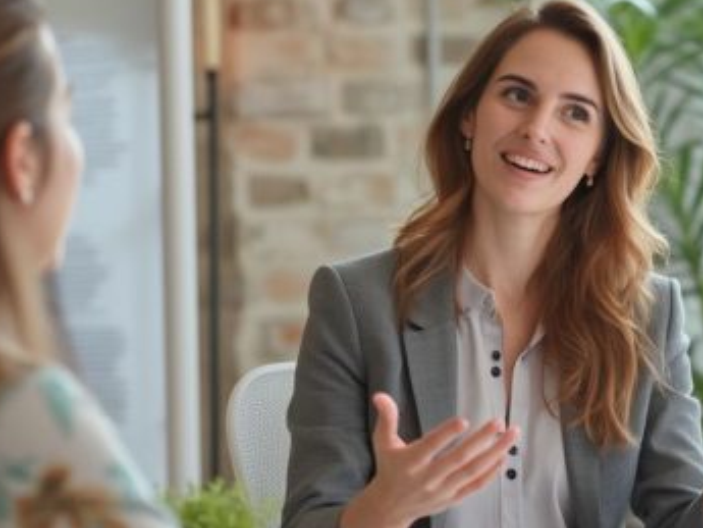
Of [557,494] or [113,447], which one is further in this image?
[557,494]

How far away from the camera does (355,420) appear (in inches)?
102

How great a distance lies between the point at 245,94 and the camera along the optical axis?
15.0 feet

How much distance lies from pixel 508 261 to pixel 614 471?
32 centimetres

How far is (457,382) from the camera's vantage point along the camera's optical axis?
264 centimetres

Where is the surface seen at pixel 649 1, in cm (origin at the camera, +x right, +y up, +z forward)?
(59, 52, 422)

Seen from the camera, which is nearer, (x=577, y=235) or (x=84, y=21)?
(x=577, y=235)

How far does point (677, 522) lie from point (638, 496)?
4.0 inches

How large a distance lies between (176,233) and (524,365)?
1.14 metres

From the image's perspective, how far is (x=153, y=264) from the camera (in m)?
3.85

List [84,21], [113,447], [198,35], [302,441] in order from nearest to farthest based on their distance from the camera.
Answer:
[113,447] < [302,441] < [84,21] < [198,35]

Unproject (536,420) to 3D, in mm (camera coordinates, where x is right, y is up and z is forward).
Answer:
(230, -194, 2635)

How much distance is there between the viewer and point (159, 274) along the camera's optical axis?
12.7 feet

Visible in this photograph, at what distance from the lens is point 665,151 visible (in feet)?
14.2

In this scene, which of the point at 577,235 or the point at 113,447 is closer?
the point at 113,447

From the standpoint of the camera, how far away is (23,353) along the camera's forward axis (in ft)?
4.30

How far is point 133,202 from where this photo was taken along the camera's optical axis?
385 cm

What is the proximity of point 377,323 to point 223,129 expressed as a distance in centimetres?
203

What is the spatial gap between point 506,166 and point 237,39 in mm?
1954

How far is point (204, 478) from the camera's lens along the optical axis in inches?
177

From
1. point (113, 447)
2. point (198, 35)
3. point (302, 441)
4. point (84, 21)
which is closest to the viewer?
point (113, 447)

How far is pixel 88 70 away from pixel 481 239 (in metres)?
1.27

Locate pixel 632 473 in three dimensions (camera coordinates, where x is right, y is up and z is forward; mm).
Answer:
(349, -261, 2634)
